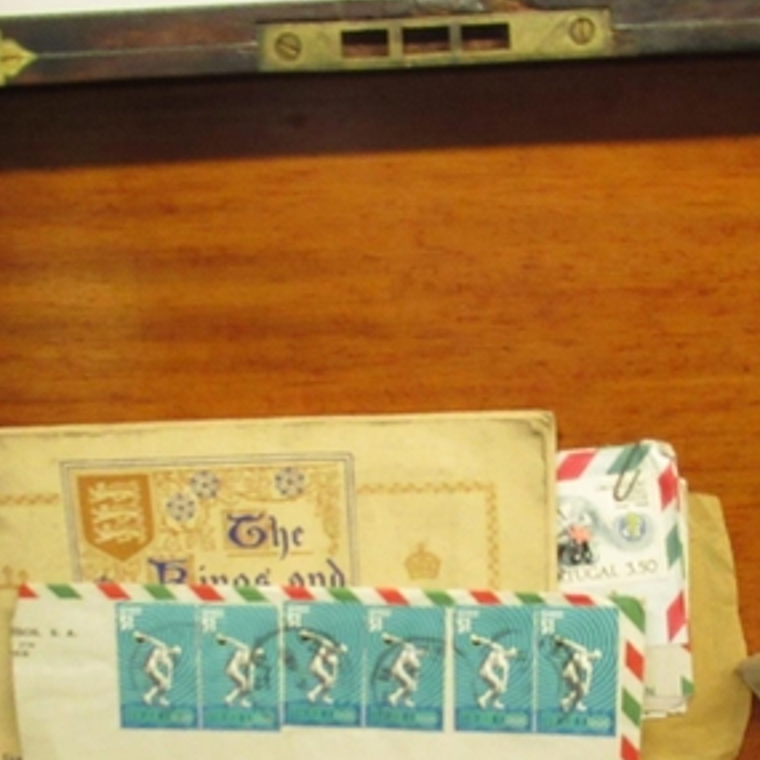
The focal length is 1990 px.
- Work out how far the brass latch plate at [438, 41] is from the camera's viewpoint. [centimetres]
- 53 cm
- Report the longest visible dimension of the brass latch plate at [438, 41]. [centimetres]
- 9 cm
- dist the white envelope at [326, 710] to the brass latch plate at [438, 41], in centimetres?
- 20 cm
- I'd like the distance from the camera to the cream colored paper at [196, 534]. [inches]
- 24 in
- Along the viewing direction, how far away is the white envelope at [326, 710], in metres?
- 0.61 m
